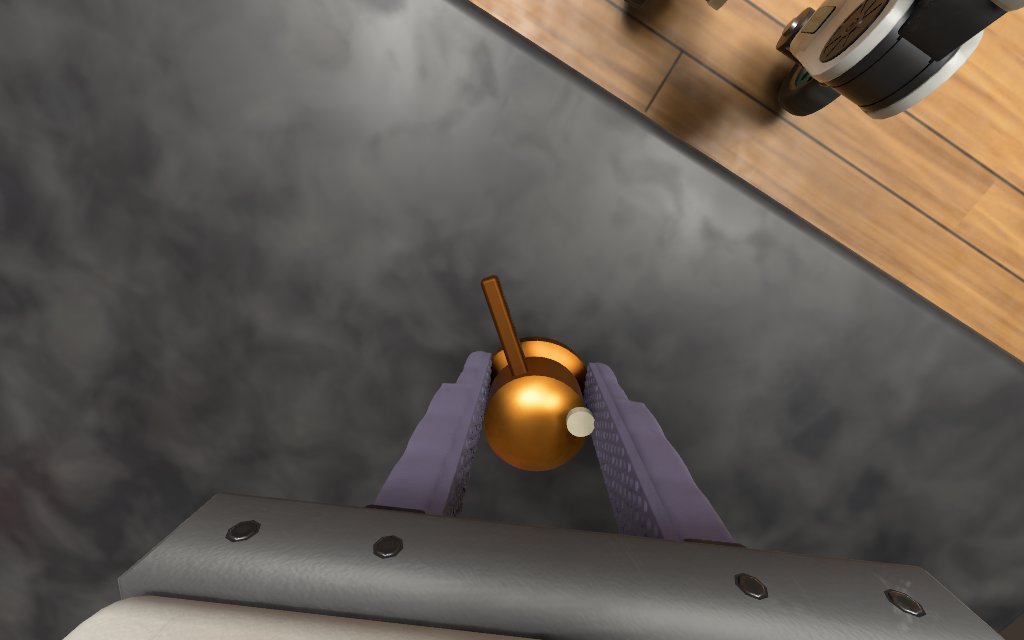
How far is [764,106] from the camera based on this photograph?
0.885 meters

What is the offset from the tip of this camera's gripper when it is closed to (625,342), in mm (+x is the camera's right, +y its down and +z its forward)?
(50, -18, 16)

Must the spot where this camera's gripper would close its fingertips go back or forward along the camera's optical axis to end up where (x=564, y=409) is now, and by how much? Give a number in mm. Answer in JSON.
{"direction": "back", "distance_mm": 32}

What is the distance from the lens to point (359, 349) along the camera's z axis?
229 mm

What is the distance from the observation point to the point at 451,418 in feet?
0.429

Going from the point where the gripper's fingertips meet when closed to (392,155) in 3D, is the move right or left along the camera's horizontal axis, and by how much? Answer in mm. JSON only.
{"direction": "left", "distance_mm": 74}

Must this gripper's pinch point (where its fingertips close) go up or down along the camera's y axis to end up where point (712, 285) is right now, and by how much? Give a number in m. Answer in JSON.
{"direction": "up", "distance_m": 0.049}

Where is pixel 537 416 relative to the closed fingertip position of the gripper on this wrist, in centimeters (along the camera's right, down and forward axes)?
(-0.2, 1.1, -3.2)

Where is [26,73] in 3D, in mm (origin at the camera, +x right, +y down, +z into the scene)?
(-244, -124, 202)

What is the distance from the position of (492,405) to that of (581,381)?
0.052m

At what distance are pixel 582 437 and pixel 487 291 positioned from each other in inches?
3.08

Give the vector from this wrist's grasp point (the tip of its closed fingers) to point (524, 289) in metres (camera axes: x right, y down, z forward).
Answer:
(-0.006, -0.047, 0.011)

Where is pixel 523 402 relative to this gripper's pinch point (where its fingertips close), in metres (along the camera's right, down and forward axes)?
(-0.008, 0.005, -0.032)

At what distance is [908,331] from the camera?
213 mm

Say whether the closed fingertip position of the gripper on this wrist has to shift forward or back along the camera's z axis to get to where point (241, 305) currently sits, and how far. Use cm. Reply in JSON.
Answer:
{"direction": "forward", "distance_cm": 2.1}

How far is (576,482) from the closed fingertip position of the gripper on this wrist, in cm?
8.3

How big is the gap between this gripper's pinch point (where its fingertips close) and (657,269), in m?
0.086

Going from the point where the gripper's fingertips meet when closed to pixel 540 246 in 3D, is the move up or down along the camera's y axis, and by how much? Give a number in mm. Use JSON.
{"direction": "up", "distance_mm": 69}

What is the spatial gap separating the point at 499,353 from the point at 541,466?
2.31 inches

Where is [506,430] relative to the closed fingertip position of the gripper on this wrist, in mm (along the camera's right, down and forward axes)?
(-16, 18, -29)
